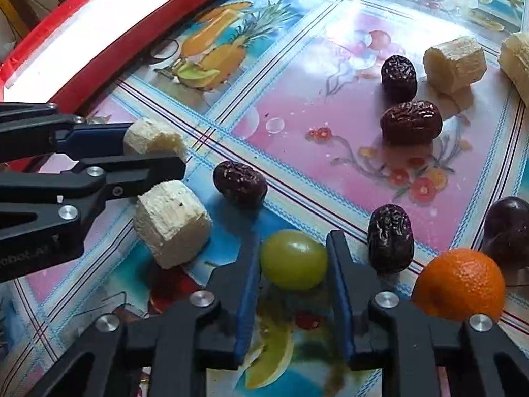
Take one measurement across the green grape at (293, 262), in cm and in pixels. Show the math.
Physical size ≈ 2.3 cm
Endpoints: (293, 229), (293, 292)
Size in the image = 292 − 229 = 63 px
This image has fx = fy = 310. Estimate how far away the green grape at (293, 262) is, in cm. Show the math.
Distance from the camera = focal length × physical size / size in the image = 310 × 2.3 / 63 = 11.3 cm
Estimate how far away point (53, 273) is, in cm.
13.2
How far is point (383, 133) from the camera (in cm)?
14.2
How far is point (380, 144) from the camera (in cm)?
14.8
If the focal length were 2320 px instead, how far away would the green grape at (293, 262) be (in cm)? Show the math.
Distance from the camera = focal length × physical size / size in the image = 2320 × 2.3 / 63 = 84.7 cm
